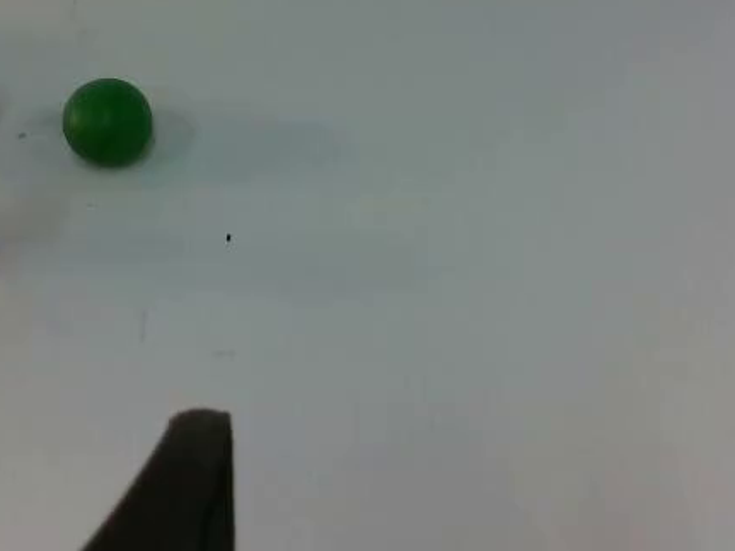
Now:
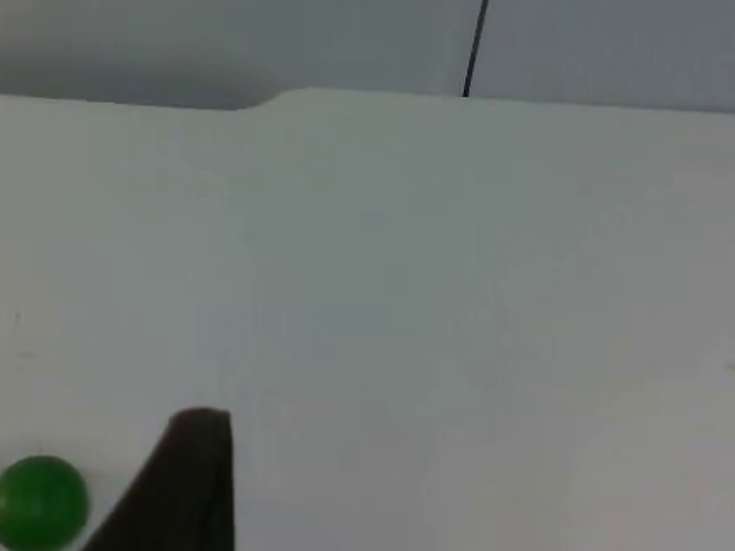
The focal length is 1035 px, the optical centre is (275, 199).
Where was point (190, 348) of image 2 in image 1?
[235, 20]
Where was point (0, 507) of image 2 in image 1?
[73, 123]
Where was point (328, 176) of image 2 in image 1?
out of view
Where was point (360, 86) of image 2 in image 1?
out of view
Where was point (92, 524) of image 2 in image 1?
[157, 150]
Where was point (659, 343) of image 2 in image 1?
out of view
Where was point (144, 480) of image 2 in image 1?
on the gripper
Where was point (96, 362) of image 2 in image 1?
[149, 34]
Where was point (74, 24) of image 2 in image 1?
out of view
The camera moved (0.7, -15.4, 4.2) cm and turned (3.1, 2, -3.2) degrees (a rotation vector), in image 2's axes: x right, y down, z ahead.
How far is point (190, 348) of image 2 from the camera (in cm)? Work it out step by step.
In image 1: (235, 20)
Lens distortion: small
Without the rotation = (235, 20) rotated by (-3.1, -2, 3.2) degrees = (208, 74)
Parallax in y = 74 - 348 = -274 px
Pixels from centre = 74 - 199 = -125 px
Depth = (focal length * move down - pixels from centre * move ahead) / parallax = (1035 * (-15.4) - (-125) * 4.2) / (-274) = (-15939 - (-525)) / (-274) = -15414 / (-274) = 56.3 cm
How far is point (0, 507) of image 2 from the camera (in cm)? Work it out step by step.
In image 1: (73, 123)
Lens distortion: small
Without the rotation = (73, 123) rotated by (-3.1, -2, 3.2) degrees = (39, 167)
Parallax in y = 167 - 507 = -340 px
Pixels from centre = 167 - 199 = -32 px
Depth = (focal length * move down - pixels from centre * move ahead) / parallax = (1035 * (-15.4) - (-32) * 4.2) / (-340) = (-15939 - (-134.4)) / (-340) = -15804.6 / (-340) = 46.5 cm
